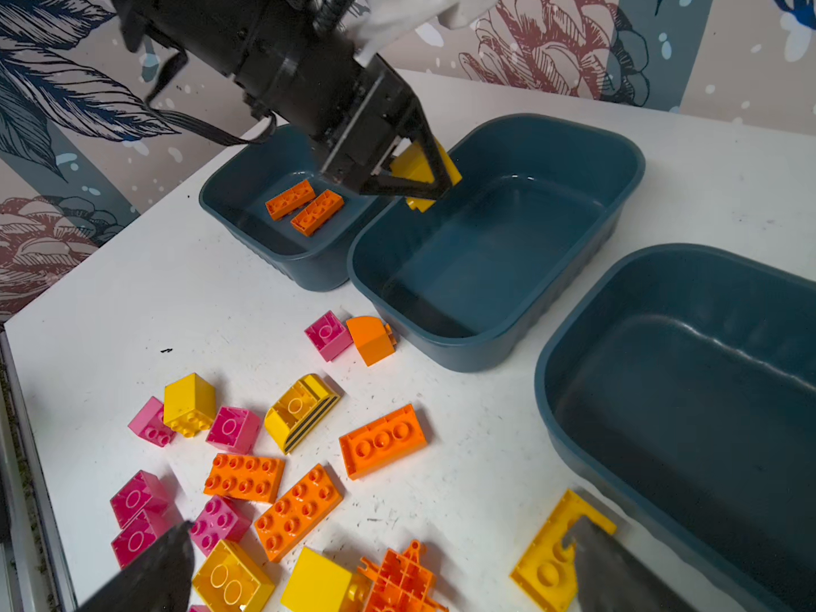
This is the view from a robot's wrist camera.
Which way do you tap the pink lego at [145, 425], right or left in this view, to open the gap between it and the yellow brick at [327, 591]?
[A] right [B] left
B
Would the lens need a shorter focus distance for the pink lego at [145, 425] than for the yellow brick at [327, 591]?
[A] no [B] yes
A
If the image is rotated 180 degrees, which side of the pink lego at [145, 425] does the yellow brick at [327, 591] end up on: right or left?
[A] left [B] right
A
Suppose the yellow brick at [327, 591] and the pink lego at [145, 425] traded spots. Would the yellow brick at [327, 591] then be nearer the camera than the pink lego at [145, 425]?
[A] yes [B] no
B
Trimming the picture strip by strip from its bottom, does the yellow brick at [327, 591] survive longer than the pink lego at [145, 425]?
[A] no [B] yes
A
